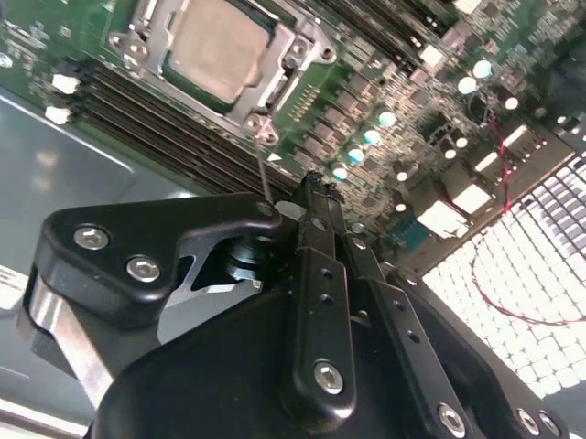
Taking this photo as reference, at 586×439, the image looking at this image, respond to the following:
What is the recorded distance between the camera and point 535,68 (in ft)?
0.582

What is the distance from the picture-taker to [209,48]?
178mm

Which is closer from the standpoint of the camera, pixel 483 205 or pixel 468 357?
pixel 468 357

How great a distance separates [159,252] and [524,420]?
84 millimetres

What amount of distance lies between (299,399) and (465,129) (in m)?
0.184

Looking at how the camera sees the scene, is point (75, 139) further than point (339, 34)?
Yes

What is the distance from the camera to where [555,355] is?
0.429 ft

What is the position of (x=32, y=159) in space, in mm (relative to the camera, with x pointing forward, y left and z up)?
(217, 156, 35)

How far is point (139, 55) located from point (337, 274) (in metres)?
0.162

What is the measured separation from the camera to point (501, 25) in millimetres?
168

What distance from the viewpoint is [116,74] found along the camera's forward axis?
197 mm

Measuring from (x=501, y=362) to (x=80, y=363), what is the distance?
9.6 cm

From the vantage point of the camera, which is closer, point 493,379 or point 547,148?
point 493,379

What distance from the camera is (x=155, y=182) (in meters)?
0.229

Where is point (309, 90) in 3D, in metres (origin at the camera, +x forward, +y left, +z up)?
(0.194, -0.009, 0.068)

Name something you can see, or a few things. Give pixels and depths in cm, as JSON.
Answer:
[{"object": "thin silvery metal cpu cover", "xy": [271, 89], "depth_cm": 18.9}, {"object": "silvery-grey square cpu", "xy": [219, 48], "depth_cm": 17.8}, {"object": "socket", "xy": [265, 123], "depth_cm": 20.2}]

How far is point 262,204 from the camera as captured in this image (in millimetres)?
111

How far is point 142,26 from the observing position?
0.177 metres
